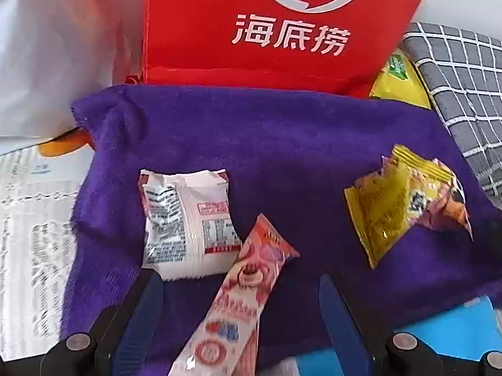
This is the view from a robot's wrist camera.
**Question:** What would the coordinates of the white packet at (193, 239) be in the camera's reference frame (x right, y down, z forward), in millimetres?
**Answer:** (-28, 29, 203)

